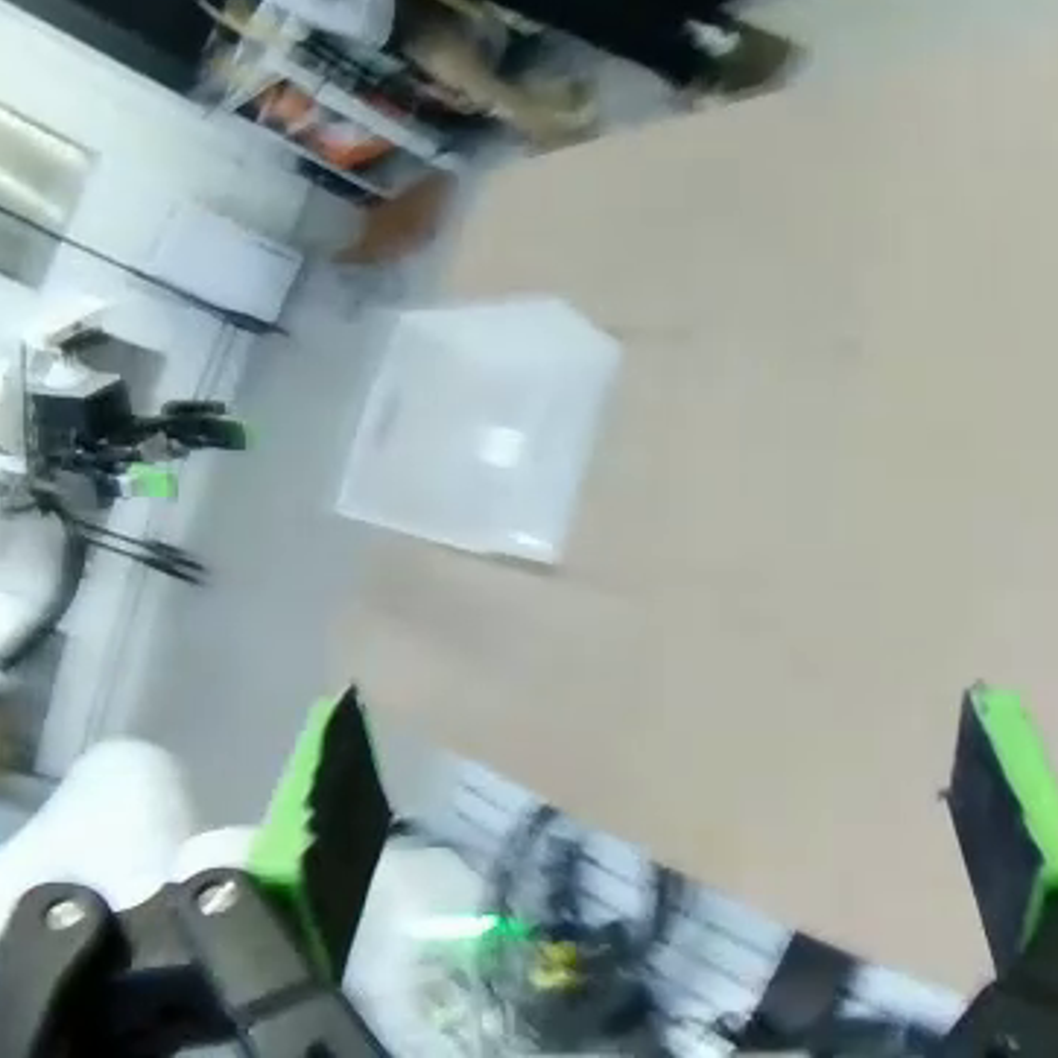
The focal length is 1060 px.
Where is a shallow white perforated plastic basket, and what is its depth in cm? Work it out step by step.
Pixel: (480, 422)
Endpoints: (444, 542), (517, 298)
Apparent size = √((517 - 444)² + (542 - 298)²) = 255 px
True size ≈ 23.6 cm
Distance = focal length × true size / apparent size = 1060 × 23.6 / 255 = 98.1 cm
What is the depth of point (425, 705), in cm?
90.8
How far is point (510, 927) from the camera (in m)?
0.896
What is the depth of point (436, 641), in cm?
93.1
